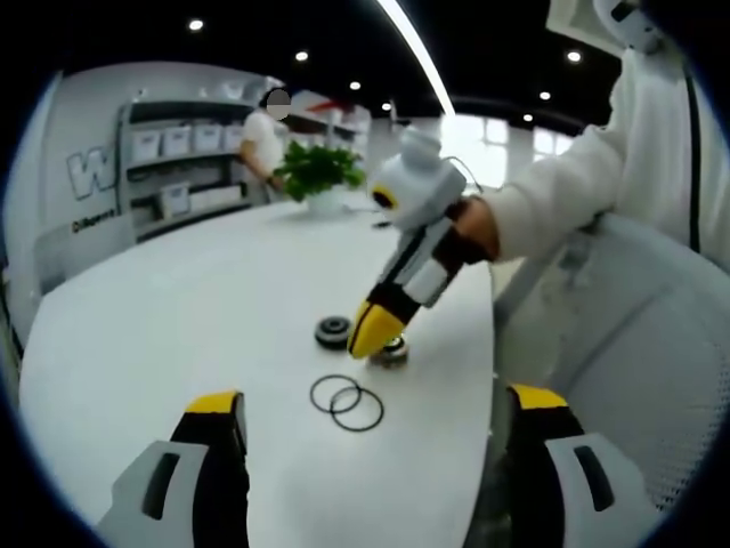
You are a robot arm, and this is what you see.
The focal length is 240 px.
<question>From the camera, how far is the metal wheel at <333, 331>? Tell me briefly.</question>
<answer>The camera is 24.4 centimetres from the metal wheel at <333, 331>.</answer>
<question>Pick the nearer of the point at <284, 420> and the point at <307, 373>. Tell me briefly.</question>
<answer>That would be the point at <284, 420>.</answer>
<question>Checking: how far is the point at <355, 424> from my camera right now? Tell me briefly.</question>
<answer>Close to 16.5 centimetres.</answer>
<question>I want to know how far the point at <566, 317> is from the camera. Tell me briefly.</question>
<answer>That's 20.7 centimetres.</answer>
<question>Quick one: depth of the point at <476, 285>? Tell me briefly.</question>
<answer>39.5 centimetres, roughly.</answer>
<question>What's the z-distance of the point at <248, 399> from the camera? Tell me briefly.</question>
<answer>Close to 17.5 centimetres.</answer>
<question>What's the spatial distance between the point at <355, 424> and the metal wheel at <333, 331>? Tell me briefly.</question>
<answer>I'd say 10.2 centimetres.</answer>
